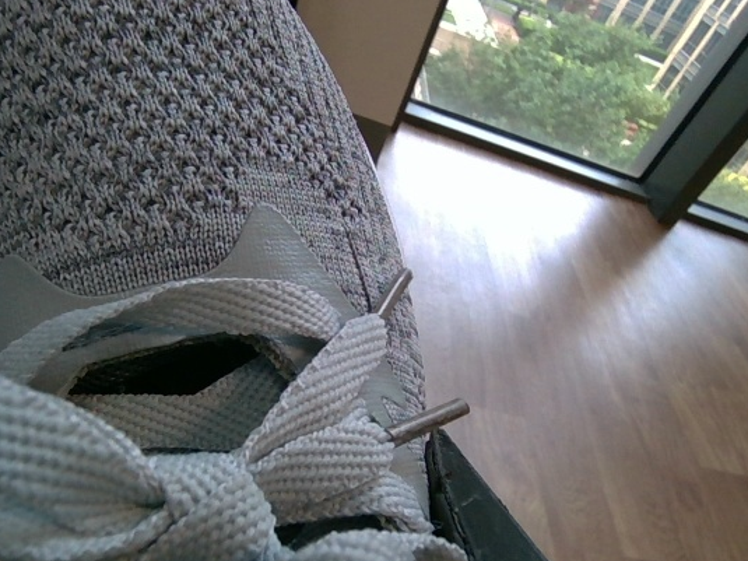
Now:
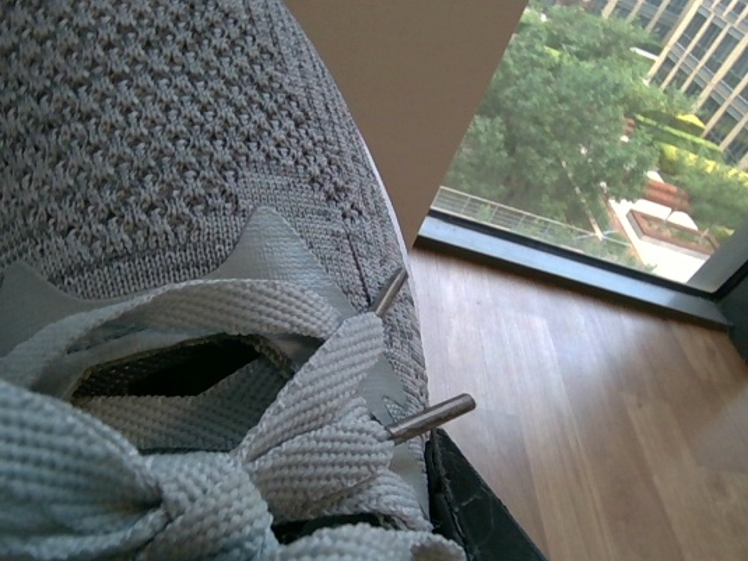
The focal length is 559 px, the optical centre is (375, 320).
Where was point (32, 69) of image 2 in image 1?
[28, 57]
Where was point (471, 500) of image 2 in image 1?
on the gripper
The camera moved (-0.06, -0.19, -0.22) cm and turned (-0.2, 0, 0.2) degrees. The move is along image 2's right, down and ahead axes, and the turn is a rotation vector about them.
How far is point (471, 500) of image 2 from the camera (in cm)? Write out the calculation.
Same point in image 1: it moves with the camera, so can't triangulate
Estimated depth: about 7.4 cm
